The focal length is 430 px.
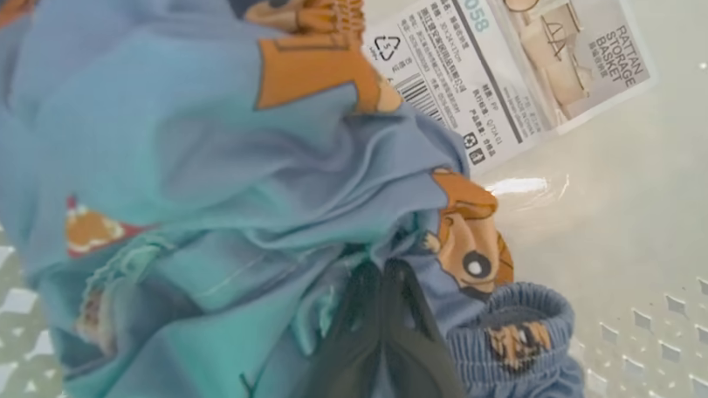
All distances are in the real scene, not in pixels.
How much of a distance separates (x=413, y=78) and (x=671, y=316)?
4.32 inches

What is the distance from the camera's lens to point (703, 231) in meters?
0.127

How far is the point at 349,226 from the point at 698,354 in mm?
106

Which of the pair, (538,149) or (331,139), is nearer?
(331,139)

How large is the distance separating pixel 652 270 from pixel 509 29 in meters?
0.092

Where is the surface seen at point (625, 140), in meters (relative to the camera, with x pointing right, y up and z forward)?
(0.087, 0.019, 0.128)

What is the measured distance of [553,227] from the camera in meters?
0.139

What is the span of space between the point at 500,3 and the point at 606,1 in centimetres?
3.2

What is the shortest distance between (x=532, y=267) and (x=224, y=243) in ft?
0.342

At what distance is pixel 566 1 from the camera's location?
12.3 centimetres

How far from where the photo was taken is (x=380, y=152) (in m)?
0.095

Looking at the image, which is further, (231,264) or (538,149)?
(538,149)

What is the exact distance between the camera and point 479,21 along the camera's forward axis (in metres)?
0.128

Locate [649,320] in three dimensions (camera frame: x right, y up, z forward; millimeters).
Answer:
(93, -39, 125)

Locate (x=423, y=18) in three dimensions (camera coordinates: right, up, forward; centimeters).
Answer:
(2.2, 5.6, 13.1)

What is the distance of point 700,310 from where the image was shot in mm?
118

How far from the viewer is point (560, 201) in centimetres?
13.7

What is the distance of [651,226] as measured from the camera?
0.131 metres

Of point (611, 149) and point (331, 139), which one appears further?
point (611, 149)

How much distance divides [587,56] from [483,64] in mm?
32

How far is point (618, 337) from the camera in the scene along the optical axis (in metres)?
0.127
